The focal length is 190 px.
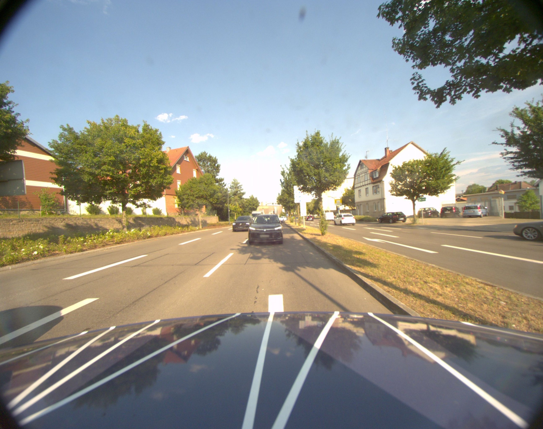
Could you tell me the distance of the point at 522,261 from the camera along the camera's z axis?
592cm

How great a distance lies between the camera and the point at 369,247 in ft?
29.4

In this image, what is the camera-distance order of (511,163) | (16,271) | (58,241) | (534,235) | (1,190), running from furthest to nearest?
(511,163), (58,241), (534,235), (1,190), (16,271)

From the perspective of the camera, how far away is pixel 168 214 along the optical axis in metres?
30.5

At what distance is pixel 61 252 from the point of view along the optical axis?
28.0 feet

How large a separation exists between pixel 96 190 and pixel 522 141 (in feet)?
82.3

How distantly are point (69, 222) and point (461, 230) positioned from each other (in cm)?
3246

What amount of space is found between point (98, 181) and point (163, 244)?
5.68 m

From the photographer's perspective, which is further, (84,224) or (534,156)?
(84,224)

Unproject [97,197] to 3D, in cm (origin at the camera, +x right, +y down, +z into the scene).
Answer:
(-1146, -122, 1246)

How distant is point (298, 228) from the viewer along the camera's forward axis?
2019 centimetres

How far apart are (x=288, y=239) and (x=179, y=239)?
8.56 m

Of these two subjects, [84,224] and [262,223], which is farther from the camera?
[84,224]

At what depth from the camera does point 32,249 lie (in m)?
8.04

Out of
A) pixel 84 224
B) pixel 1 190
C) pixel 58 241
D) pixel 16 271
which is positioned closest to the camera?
pixel 16 271

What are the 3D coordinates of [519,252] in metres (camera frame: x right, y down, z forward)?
(9.16, 1.33, 7.06)

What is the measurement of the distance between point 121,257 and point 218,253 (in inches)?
170

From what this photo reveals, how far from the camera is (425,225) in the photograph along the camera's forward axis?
19.7 meters

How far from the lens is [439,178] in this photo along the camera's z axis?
1807 cm

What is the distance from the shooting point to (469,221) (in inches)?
788

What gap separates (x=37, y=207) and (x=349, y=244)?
2646 cm

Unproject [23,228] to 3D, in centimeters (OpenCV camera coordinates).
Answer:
(-1852, 89, 1415)

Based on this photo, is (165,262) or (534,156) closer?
(165,262)
